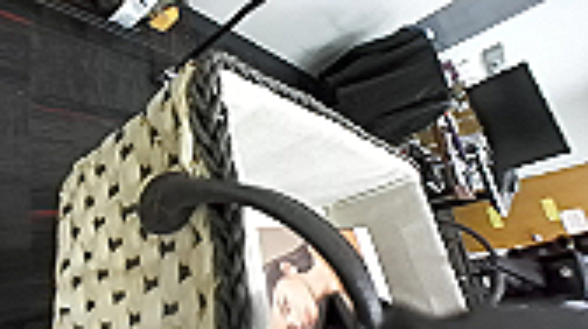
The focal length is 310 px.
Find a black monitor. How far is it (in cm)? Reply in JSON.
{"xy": [523, 134], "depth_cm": 177.0}
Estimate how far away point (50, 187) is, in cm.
87.1
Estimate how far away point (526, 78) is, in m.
1.79
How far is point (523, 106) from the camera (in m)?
1.78
